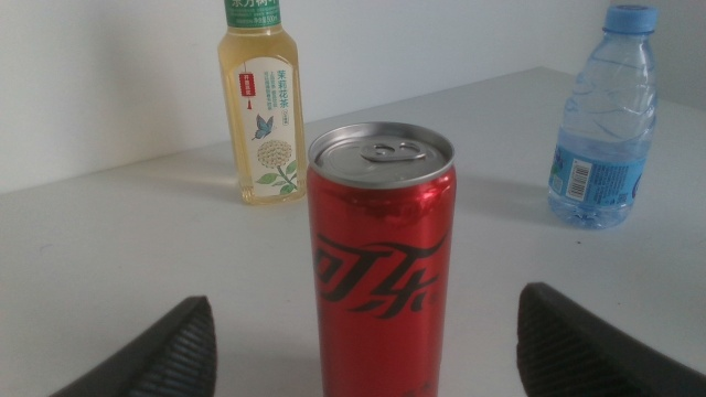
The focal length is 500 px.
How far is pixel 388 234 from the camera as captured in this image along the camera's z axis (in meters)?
0.169

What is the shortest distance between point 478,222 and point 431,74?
1.098ft

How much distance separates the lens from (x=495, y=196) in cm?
45.6

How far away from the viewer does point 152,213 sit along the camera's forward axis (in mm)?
441

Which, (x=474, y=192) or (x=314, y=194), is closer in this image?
(x=314, y=194)

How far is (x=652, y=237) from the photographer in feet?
1.295

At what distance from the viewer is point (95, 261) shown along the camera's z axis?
14.87 inches

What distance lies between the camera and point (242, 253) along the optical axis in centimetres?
38.6

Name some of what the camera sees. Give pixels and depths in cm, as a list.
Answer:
- can (382, 259): 17.4 cm

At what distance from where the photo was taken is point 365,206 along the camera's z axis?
16.5 cm

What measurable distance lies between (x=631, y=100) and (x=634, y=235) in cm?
11.1

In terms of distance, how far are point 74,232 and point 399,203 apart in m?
0.351

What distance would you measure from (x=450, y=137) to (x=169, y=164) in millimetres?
311

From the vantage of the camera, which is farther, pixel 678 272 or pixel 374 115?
pixel 374 115

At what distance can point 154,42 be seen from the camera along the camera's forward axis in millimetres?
492

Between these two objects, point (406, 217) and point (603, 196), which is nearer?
point (406, 217)

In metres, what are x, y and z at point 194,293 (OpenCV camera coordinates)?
(-0.108, 0.066, 0.345)

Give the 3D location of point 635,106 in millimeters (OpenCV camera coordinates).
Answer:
(200, -65, 354)
